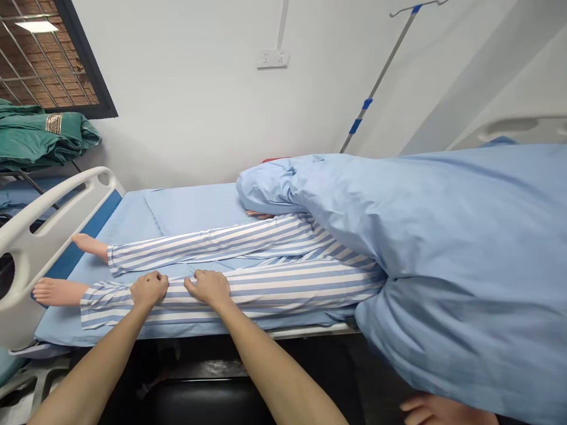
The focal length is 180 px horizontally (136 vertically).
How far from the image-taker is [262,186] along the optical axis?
2.282 ft

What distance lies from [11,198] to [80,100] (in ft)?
5.135

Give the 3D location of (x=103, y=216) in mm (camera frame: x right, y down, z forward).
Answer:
(-799, 29, 615)

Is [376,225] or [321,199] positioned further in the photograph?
[321,199]

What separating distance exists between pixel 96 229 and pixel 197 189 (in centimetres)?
56.7

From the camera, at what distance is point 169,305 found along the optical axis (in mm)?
386

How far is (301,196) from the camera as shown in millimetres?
613

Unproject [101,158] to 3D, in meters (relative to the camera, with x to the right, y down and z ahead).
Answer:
(-1.216, -0.516, 0.918)

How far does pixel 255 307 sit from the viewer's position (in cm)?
44.6

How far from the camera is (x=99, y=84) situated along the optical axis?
727 millimetres

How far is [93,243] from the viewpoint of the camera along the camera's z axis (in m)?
0.399

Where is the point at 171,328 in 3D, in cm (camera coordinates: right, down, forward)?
(-25.9, 38.3, 38.9)

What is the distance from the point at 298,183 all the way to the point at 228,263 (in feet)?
1.327

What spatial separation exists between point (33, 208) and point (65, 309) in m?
0.383

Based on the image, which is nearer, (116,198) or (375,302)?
(375,302)

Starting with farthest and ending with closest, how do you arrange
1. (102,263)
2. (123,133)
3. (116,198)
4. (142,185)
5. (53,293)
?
(142,185) → (123,133) → (116,198) → (102,263) → (53,293)

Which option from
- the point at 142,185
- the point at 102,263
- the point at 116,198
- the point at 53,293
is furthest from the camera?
the point at 142,185

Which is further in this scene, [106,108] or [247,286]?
[106,108]

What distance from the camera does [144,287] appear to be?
0.349m

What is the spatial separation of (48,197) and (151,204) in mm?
439

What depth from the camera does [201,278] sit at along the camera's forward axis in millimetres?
403

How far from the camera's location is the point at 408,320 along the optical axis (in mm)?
438

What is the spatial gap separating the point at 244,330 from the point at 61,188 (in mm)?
763
